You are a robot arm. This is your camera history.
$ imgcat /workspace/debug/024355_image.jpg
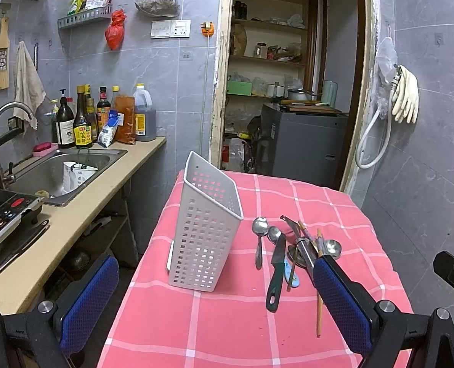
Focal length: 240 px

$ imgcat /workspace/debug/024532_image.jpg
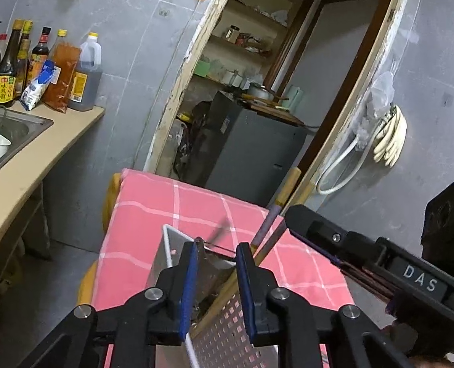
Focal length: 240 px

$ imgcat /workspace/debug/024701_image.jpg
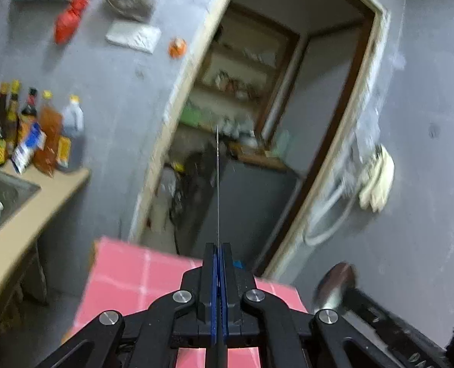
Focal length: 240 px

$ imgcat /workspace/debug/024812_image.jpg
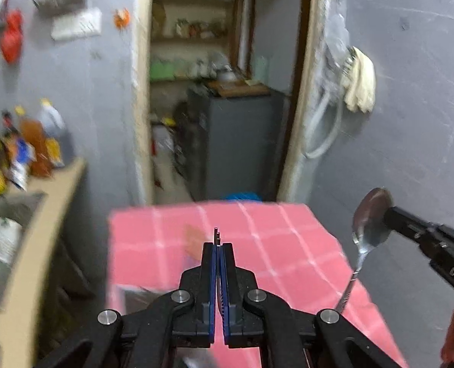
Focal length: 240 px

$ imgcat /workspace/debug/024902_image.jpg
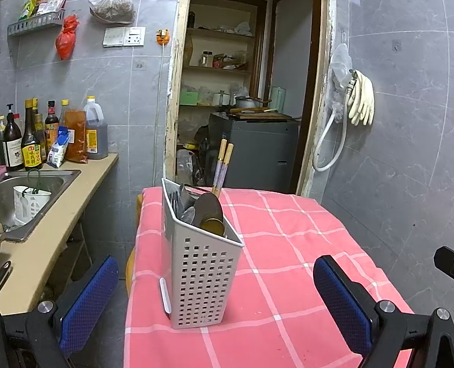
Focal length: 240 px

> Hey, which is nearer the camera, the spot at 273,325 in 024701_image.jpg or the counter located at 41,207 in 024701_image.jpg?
Going with the spot at 273,325 in 024701_image.jpg.
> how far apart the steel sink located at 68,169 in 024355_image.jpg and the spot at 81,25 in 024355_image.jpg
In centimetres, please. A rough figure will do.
Around 73 centimeters.
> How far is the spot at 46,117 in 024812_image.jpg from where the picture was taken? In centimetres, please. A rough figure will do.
Estimated at 58 centimeters.
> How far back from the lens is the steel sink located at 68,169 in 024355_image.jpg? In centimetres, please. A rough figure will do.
The camera is 72 centimeters from the steel sink located at 68,169 in 024355_image.jpg.
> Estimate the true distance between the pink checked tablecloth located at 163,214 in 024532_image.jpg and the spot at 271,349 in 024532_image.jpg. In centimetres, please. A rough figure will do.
~29 centimeters
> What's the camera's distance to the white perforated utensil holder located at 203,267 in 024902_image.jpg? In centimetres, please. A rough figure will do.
I'd estimate 23 centimeters.
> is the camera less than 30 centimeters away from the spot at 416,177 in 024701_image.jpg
No
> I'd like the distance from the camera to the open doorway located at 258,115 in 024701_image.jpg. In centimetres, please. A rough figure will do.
The open doorway located at 258,115 in 024701_image.jpg sits about 207 centimeters away.
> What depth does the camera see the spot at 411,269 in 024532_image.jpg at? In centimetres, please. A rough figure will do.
That's 7 centimeters.
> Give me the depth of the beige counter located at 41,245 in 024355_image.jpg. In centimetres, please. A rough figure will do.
Close to 33 centimeters.
